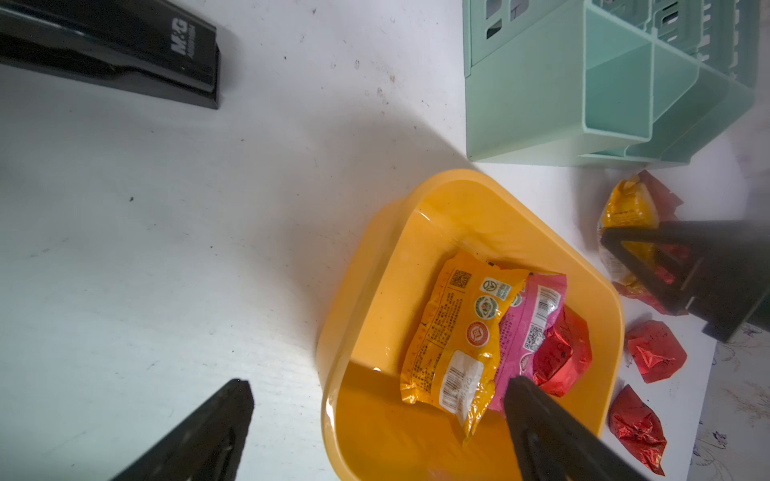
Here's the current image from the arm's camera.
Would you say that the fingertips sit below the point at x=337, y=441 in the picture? No.
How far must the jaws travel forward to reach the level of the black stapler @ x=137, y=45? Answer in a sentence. Measured along the approach axis, the fingertips are short of the black stapler @ x=137, y=45 by 2.5 inches.
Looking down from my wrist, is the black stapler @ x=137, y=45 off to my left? yes
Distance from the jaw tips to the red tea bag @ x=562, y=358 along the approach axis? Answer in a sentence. For the fingertips to be even with the red tea bag @ x=562, y=358, the arm must advance 3.4 inches.
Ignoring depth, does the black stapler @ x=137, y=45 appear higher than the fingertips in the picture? Yes.
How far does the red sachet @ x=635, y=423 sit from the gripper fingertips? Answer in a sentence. Measured from the fingertips, the red sachet @ x=635, y=423 is 16.4 inches away.
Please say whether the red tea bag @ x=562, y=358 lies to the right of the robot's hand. yes
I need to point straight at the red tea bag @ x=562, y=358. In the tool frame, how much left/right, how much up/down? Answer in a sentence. To center the red tea bag @ x=562, y=358 on the tool axis, the gripper moves 5.6 inches right and 3.4 inches down.
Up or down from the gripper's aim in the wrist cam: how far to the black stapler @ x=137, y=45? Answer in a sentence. Seen from the wrist camera, the black stapler @ x=137, y=45 sits off the gripper axis vertically, at 4.1 inches up.
